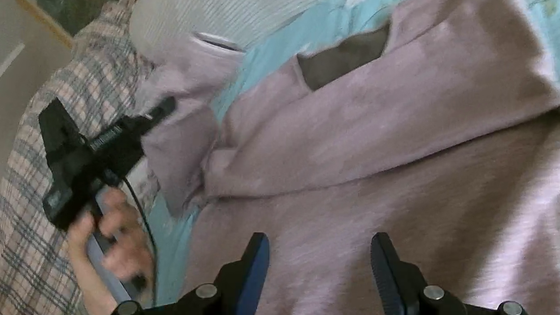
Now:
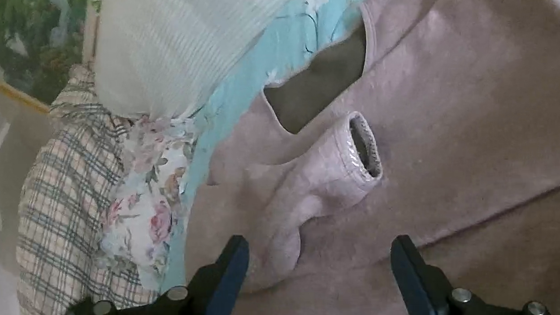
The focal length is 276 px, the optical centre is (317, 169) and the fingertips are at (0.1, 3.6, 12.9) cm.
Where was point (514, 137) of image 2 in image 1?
[480, 102]
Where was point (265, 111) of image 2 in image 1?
[292, 73]
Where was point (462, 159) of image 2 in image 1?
[440, 114]
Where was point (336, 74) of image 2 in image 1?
[361, 53]
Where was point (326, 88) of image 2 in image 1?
[351, 61]
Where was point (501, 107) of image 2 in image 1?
[477, 87]
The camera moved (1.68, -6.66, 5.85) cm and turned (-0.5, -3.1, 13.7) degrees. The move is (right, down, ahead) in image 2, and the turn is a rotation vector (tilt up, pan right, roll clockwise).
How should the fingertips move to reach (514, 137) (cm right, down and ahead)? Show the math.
Match in image 1: (480, 102)
Lens distortion: too large to triangulate
Estimated depth: about 11.6 cm
Right of the camera: about 10.2 cm
Down from the camera: about -1.6 cm
From the fingertips = (right, down, depth) - fingertips = (10.2, -1.6, 11.6) - (0.1, 3.6, 12.9) = (10.1, -5.2, -1.3) cm
Is that point where the fingertips would close? no
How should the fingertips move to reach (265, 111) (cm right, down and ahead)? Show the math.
Match in image 1: (292, 73)
Lens distortion: too large to triangulate
Estimated depth: about 35.5 cm
Right of the camera: about -6.8 cm
Down from the camera: about -7.6 cm
From the fingertips = (right, down, depth) - fingertips = (-6.8, -7.6, 35.5) - (0.1, 3.6, 12.9) = (-6.9, -11.2, 22.6) cm
Is that point where the fingertips would close? no
